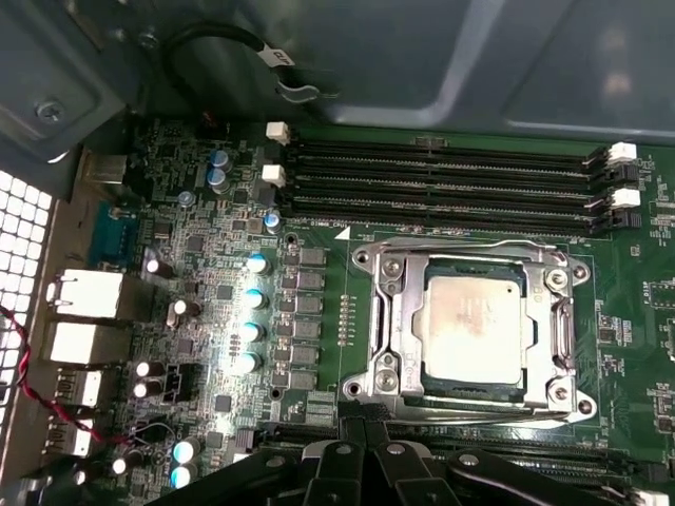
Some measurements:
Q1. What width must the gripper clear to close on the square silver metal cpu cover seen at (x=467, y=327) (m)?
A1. 0.042 metres

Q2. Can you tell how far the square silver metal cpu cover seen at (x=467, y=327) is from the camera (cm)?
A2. 16.9 centimetres

